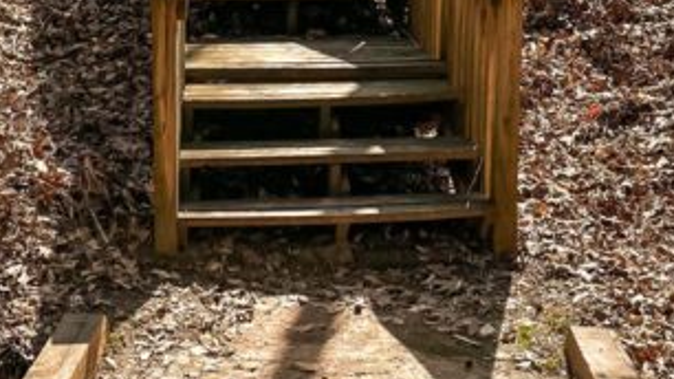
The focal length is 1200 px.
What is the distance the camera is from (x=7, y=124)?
7.15m

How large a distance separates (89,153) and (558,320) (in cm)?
280

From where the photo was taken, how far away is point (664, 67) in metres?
7.97

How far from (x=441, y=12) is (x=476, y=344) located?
7.63 ft

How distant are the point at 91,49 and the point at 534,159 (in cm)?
302

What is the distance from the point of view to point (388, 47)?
7.40 metres

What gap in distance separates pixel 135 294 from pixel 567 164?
9.02ft

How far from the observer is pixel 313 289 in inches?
237

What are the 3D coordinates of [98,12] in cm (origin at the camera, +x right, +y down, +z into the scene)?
(-169, -126, 838)

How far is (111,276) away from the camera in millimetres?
5933

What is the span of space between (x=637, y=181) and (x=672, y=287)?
3.53 feet

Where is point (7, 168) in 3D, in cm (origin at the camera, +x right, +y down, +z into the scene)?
(-186, -12, 667)

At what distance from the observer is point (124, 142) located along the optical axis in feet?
22.8

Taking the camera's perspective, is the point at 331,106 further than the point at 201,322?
Yes

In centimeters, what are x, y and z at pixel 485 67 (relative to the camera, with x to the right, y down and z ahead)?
(76, -63, 622)

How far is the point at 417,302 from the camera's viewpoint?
5.93 metres

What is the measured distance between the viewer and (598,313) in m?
5.81

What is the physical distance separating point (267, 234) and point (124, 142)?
116cm

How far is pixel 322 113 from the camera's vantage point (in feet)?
22.1
